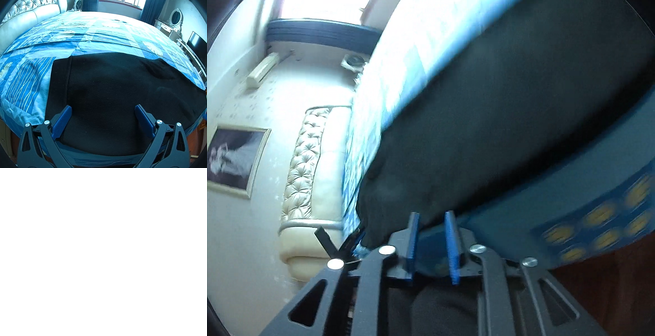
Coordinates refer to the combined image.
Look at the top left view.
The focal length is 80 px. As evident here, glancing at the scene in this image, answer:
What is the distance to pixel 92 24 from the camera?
1.275ft

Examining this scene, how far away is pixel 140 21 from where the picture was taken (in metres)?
1.017

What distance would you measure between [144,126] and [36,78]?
225mm

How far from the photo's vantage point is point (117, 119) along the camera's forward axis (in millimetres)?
102

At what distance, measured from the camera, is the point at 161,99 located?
13.1 cm

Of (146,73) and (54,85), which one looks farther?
(146,73)

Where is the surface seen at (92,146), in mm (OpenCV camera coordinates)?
(-14, 79, 77)

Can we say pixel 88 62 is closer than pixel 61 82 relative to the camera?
No

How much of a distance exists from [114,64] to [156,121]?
0.116 meters

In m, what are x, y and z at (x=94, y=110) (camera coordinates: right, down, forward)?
(-0.012, 0.036, 0.104)

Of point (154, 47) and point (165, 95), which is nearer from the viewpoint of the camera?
point (165, 95)

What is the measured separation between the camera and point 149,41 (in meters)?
0.353

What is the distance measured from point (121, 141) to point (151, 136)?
0.046m

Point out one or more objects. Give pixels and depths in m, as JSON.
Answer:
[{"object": "blue patchwork bedspread", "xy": [83, 32], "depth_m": 0.294}]

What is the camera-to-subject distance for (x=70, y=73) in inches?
5.01

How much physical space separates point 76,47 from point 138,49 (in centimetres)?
21.4

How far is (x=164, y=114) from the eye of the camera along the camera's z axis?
0.116 meters

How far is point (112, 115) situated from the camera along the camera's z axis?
0.340 feet
